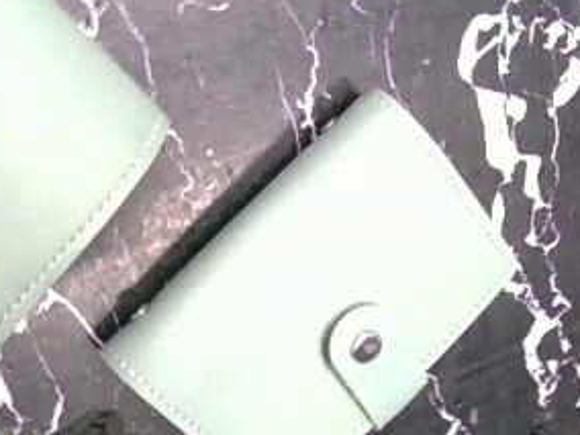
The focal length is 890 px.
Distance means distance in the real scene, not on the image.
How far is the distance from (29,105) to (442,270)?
0.404ft

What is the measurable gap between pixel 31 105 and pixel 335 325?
99 mm

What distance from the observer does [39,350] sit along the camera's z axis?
0.771 feet

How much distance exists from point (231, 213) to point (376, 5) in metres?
0.071

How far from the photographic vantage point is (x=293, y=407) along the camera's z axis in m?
0.246

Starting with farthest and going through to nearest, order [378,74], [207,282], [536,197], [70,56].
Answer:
[536,197], [378,74], [207,282], [70,56]

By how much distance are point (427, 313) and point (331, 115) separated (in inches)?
2.50

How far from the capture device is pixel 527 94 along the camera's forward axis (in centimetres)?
27.9

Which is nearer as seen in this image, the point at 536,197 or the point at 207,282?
the point at 207,282

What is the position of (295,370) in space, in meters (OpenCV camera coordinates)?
(0.002, 0.043, 0.243)

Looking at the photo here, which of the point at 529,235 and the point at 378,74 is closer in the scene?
the point at 378,74

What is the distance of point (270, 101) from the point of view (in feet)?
0.810

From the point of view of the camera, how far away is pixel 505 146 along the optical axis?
28.0 cm

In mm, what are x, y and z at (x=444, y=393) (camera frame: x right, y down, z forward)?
(52, 59, 291)

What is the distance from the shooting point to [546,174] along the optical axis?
28.8cm

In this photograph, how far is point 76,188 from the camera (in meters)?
0.200

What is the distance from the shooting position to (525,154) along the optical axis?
0.284 metres

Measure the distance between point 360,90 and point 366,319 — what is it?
65 mm

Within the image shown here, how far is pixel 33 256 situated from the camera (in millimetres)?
196

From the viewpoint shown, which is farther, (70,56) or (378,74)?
(378,74)

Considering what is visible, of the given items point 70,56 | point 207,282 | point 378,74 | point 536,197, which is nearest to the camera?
point 70,56

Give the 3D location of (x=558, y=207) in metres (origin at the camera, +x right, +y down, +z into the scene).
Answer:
(0.090, -0.003, 0.293)

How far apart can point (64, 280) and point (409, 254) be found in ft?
0.310
